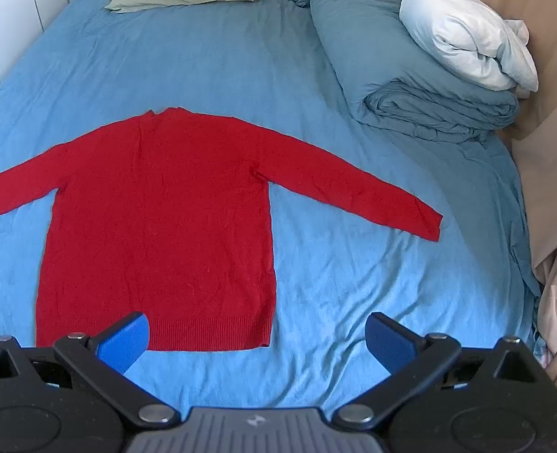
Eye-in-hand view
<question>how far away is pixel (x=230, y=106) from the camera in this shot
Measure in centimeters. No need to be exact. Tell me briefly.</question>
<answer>The depth of pixel (x=230, y=106) is 82cm.</answer>
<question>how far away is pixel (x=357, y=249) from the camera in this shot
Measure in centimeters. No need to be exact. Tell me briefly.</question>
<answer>The depth of pixel (x=357, y=249) is 65cm.</answer>
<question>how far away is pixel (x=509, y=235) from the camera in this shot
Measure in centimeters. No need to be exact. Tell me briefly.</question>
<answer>The depth of pixel (x=509, y=235) is 77cm.</answer>
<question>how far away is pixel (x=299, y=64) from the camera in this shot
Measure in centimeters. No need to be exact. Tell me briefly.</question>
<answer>The depth of pixel (x=299, y=64) is 96cm.</answer>
